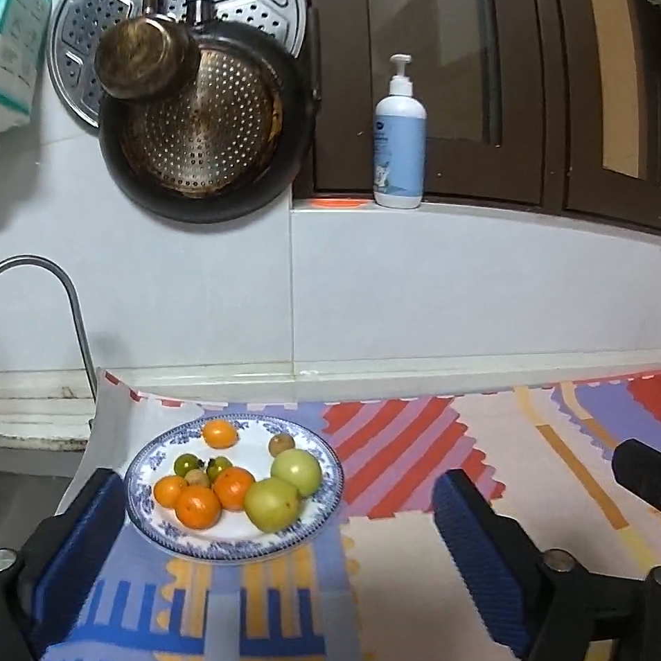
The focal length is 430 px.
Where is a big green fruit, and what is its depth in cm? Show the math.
Position in the image: (274, 501)
Endpoints: (250, 518), (295, 488)
Size in pixels = √((295 - 250)² + (518 - 488)²) = 54 px
Actual size ≈ 4.5 cm
Depth = focal length · actual size / size in pixels = 430 · 4.5 / 54 = 35.8 cm
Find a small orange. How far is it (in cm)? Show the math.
Position in the image: (197, 504)
Endpoints: (176, 502), (220, 513)
Size in pixels = √((220 - 176)² + (513 - 502)²) = 45 px
Actual size ≈ 3.9 cm
Depth = focal length · actual size / size in pixels = 430 · 3.9 / 45 = 37.3 cm
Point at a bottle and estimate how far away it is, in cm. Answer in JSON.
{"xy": [401, 116], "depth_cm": 40.4}
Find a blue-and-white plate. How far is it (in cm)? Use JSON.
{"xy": [232, 539], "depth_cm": 34.4}
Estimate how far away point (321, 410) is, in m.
0.52
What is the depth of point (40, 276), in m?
0.47
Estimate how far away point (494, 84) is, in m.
0.44
